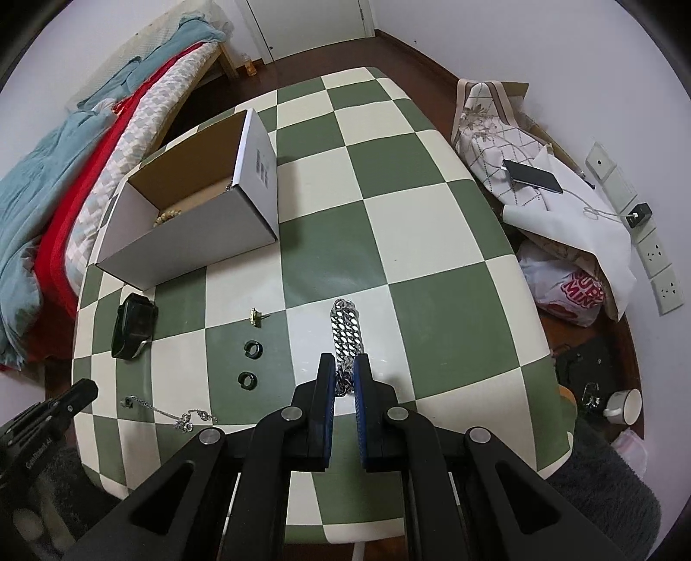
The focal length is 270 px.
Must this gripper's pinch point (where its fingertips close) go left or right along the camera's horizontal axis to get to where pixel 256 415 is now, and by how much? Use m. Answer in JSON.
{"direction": "left", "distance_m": 0.063}

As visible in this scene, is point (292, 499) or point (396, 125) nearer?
point (292, 499)

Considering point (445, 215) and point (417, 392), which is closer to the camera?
point (417, 392)

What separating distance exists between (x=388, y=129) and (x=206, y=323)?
0.26 metres

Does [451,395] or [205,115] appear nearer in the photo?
[451,395]

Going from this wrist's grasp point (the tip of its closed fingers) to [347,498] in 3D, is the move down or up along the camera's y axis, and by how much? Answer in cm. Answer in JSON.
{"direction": "down", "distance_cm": 9.7}

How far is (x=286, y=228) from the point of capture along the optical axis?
0.22m

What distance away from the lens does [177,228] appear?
16.7cm

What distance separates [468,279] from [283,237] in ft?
0.49

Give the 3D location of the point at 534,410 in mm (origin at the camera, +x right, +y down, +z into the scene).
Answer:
(127, 78, 131)

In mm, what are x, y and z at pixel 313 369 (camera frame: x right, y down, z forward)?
(-20, 51, 172)

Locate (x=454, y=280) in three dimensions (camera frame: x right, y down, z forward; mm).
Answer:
(77, -9, 174)

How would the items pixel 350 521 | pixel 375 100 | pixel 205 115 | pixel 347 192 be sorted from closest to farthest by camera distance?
pixel 350 521
pixel 347 192
pixel 375 100
pixel 205 115

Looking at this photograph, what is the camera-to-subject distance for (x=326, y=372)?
104 mm

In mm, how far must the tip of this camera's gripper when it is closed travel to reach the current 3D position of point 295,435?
62

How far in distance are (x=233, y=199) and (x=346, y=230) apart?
0.294ft

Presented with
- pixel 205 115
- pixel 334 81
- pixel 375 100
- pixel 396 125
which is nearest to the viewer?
pixel 396 125

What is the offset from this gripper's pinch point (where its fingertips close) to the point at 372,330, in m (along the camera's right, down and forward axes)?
(0.018, -0.012, 0.044)

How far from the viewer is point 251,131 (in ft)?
0.59

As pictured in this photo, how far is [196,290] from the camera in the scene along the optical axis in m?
0.22

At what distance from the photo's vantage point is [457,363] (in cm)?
15.5

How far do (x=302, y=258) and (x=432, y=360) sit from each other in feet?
0.40

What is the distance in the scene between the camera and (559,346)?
0.49 metres

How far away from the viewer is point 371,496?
0.438 feet

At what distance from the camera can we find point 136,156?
47.1cm

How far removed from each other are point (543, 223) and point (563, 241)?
56 millimetres

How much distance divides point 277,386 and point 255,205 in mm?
127
